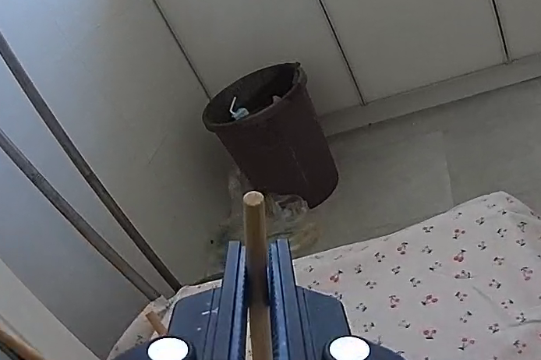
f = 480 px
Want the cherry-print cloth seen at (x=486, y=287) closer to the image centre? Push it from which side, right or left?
right

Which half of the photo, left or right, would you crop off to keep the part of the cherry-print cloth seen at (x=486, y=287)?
left

